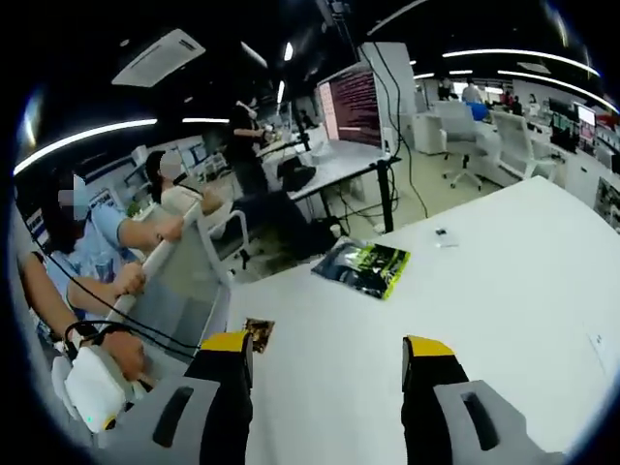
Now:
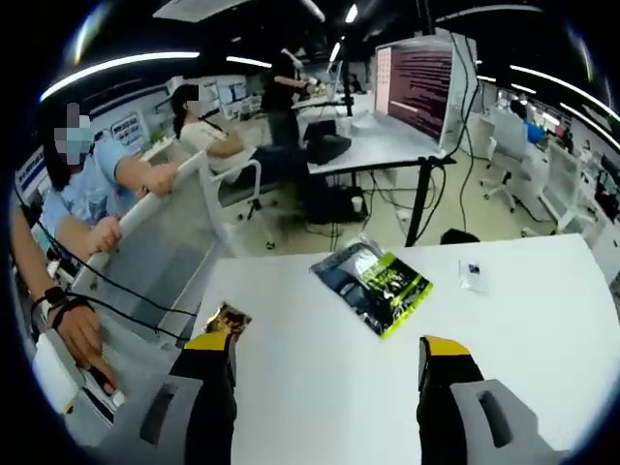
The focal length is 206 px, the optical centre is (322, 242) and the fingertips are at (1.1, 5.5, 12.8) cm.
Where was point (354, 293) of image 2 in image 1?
[350, 277]
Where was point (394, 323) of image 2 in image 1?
[388, 286]
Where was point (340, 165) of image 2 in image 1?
[312, 187]
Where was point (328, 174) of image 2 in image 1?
[304, 199]
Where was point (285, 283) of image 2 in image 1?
[294, 287]
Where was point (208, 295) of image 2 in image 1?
[232, 317]
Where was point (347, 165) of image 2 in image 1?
[317, 186]
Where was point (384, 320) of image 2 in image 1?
[379, 287]
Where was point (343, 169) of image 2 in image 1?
[315, 189]
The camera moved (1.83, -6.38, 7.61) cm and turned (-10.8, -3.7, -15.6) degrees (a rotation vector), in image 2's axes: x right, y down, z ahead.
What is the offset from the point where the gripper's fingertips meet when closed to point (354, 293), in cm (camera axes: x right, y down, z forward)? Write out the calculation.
Match in image 1: (350, 277)
Lens distortion: small
Corrected for the turn = (350, 277) rotated by (10.8, 3.7, 15.6) degrees = (358, 246)
Shift in y = 246 - 293 = -47 px
Pixels from centre = 246 - 242 = 4 px
Depth = (focal length × move down - pixels from centre × move ahead) / shift = (206 × (-6.38) - 4 × 7.61) / (-47) = (-1314.28 - 30.44) / (-47) = -1344.72 / (-47) = 28.6 cm
Right of the camera ≈ 4.6 cm
Down from the camera ≈ 7.4 cm
From the fingertips = (right, down, depth) - fingertips = (4.6, 7.4, 28.6) - (1.1, 5.5, 12.8) = (3.5, 1.9, 15.8) cm
If I closed now, would that point be between the fingertips? no
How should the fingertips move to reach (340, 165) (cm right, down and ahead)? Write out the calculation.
Match in image 1: (312, 187)
Lens distortion: too large to triangulate
Depth ≈ 31.2 cm
Right of the camera ≈ 2.9 cm
Down from the camera ≈ -12.3 cm
From the fingertips = (right, down, depth) - fingertips = (2.9, -12.3, 31.2) - (1.1, 5.5, 12.8) = (1.8, -17.8, 18.4) cm
If I closed now, would that point be between the fingertips? no
